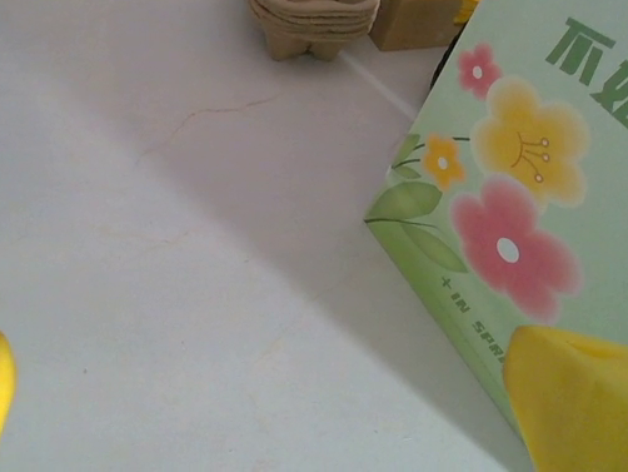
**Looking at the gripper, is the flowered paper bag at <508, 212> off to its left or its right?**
right

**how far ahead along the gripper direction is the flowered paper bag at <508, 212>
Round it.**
0.12 meters

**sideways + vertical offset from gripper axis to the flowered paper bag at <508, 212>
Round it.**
right: 0.11 meters and down: 0.04 meters

